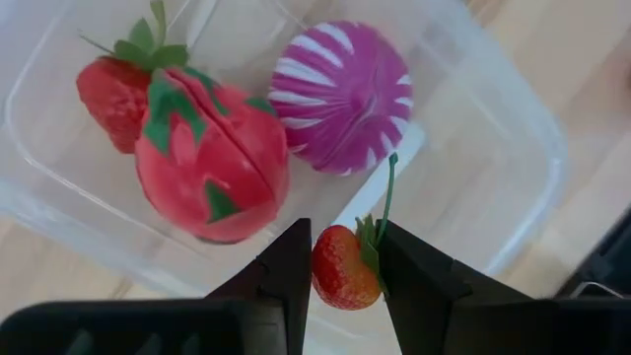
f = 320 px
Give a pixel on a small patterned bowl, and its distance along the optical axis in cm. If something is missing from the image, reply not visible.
not visible
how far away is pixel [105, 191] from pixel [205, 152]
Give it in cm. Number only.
8.0
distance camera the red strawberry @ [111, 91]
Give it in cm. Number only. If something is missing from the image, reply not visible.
9.6
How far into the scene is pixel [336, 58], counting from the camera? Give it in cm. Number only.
10.6
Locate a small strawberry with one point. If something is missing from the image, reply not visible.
[337, 271]
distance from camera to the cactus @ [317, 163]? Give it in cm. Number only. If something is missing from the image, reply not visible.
not visible
